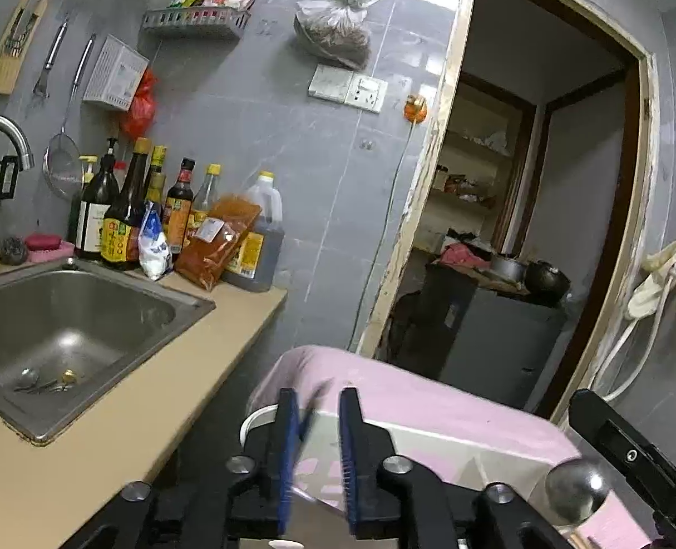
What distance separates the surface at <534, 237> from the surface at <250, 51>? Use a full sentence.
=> A string stretched from the surface at <534, 237> to the surface at <250, 51> would measure 166.8 centimeters.
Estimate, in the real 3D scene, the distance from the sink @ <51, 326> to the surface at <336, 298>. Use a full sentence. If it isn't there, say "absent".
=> In the real scene, the sink @ <51, 326> and the surface at <336, 298> are separated by 63.3 centimeters, point to point.
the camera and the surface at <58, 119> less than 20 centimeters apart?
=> No
